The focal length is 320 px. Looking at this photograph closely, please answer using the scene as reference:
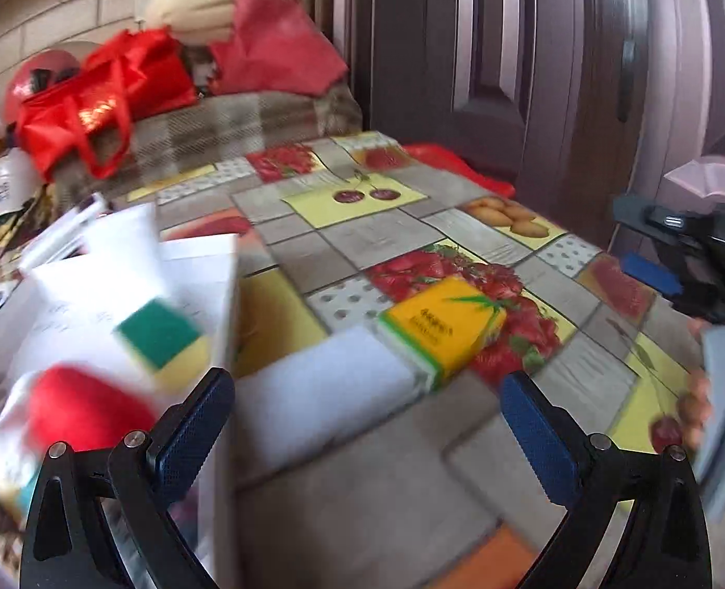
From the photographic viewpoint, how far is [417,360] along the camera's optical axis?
0.167 m

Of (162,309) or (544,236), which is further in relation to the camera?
(544,236)

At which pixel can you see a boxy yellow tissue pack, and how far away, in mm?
(440, 328), 179 mm

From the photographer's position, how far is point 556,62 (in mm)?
415

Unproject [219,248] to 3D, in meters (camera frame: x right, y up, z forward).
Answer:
(-0.114, 0.036, 0.236)

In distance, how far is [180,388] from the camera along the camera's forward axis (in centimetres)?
16.0

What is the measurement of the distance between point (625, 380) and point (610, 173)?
37.0 centimetres

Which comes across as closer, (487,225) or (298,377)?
(298,377)

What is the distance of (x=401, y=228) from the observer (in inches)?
12.82

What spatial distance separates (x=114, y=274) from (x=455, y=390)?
23.2 centimetres

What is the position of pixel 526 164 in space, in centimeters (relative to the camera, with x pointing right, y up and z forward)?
(36.1, 28.5, 59.7)

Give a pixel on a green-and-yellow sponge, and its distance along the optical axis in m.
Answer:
(163, 343), 0.158 m

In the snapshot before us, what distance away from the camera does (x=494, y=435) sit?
15.2 cm

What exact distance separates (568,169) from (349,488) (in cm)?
53.9

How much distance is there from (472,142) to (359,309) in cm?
67.2

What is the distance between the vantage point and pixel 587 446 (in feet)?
0.199

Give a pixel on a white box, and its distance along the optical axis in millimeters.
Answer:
[126, 299], 182 millimeters

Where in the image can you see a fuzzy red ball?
[85, 408]

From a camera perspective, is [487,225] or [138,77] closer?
[487,225]

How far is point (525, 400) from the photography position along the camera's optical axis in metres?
0.087

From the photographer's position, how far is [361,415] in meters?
0.155

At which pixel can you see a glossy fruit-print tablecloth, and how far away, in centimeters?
[371, 237], 30.9 centimeters
